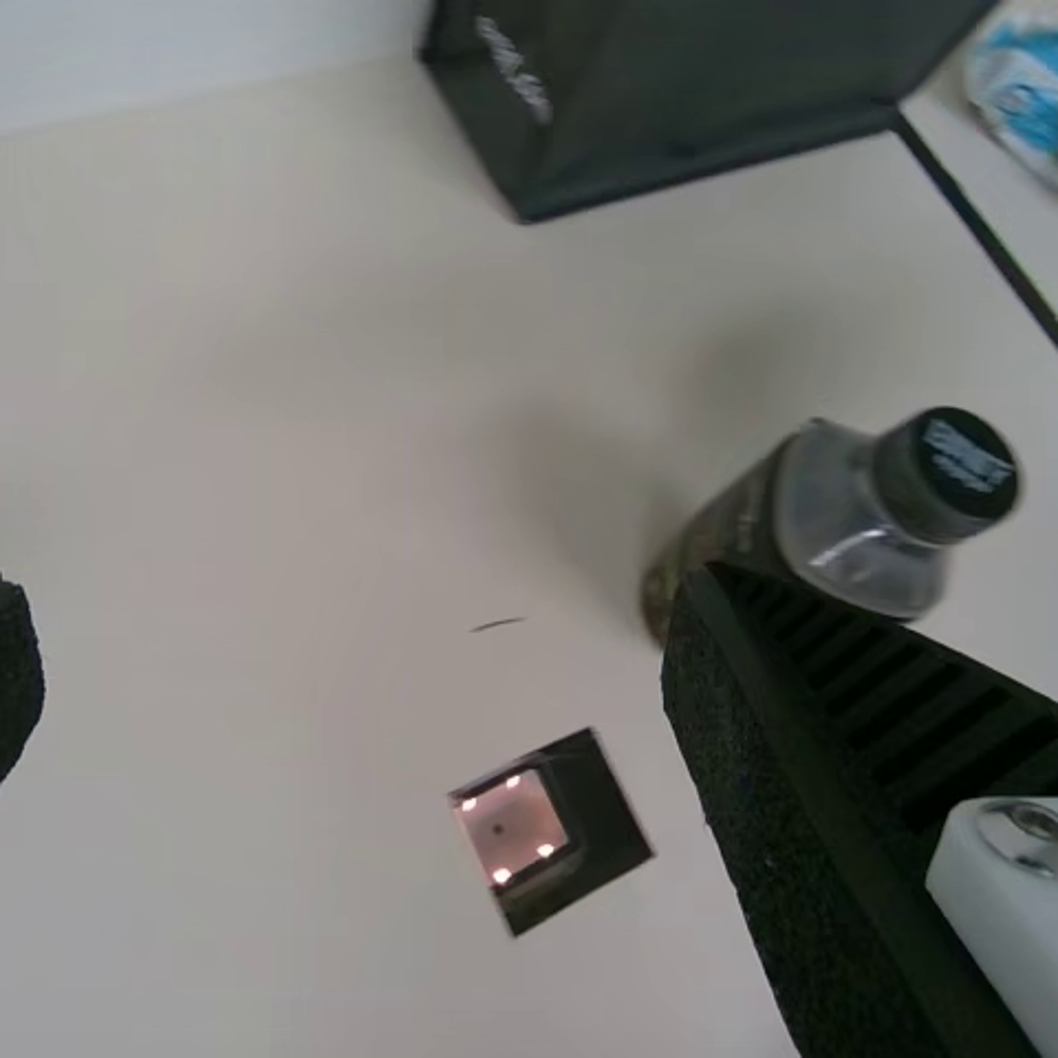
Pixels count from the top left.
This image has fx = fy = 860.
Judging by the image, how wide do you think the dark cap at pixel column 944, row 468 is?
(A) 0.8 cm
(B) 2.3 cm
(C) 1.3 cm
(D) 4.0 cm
(D) 4.0 cm
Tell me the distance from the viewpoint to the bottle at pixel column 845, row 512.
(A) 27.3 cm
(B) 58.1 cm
(A) 27.3 cm
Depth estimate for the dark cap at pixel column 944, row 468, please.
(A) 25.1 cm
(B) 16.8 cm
(A) 25.1 cm
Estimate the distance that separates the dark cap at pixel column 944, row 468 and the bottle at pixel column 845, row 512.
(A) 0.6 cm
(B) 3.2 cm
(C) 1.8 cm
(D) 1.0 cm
(B) 3.2 cm
